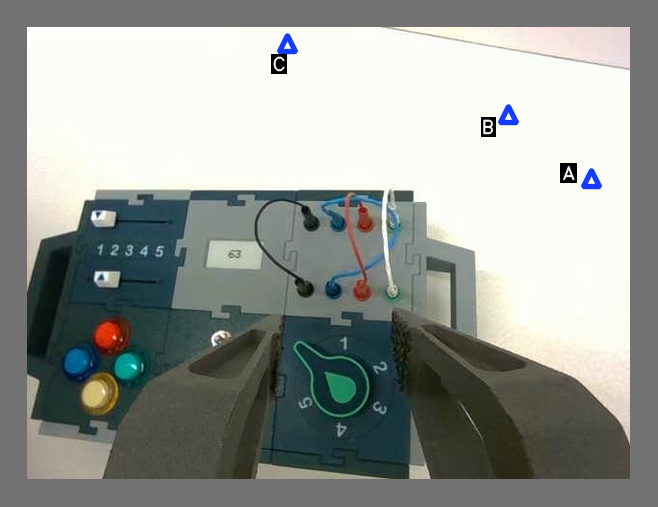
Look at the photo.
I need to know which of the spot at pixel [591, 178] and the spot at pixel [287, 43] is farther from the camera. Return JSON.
{"estimate": "spot at pixel [287, 43]"}
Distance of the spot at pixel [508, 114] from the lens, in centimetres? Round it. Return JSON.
{"estimate_cm": 45}
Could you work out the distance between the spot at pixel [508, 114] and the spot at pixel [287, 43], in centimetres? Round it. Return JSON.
{"estimate_cm": 28}
